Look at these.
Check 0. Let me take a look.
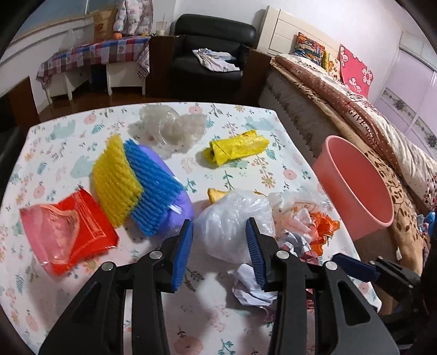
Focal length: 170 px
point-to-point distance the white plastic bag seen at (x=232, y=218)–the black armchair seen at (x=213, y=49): 162.9 cm.
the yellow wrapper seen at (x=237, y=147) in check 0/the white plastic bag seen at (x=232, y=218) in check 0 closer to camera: The white plastic bag.
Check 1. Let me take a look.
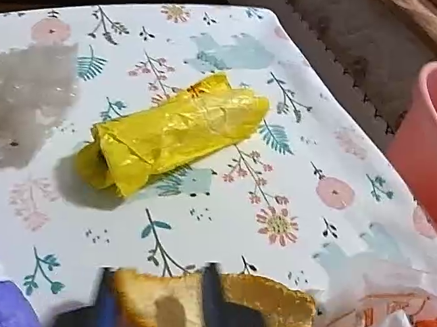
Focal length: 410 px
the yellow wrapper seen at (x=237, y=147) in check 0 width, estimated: 2.9 cm.
